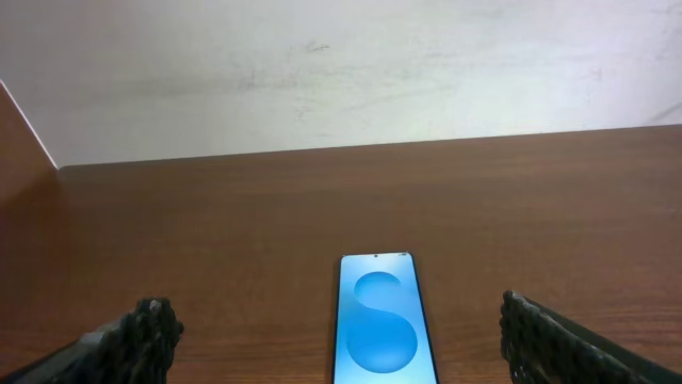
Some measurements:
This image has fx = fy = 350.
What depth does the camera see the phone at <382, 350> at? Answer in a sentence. The depth of the phone at <382, 350> is 0.266 metres.
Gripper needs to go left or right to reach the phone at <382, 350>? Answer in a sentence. Horizontally, the phone at <382, 350> is offset from the gripper to the right.
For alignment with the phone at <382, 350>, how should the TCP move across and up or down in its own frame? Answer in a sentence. The alignment correction needed for the phone at <382, 350> in the end effector's frame is 0.032 metres right and 0.153 metres down.
